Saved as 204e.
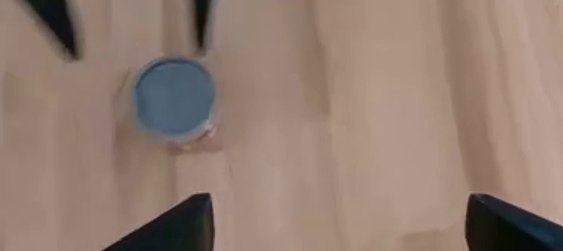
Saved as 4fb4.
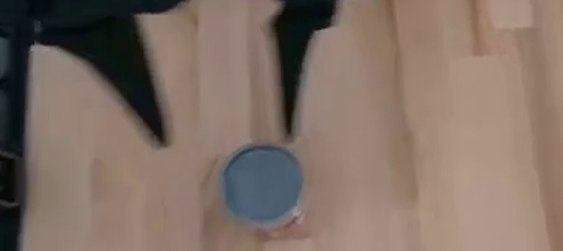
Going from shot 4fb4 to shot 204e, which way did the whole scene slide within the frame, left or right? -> Left
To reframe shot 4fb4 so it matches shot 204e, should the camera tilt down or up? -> Down
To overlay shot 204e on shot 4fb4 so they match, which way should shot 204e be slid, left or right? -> Right
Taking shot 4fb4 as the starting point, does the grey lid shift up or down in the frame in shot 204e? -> Up
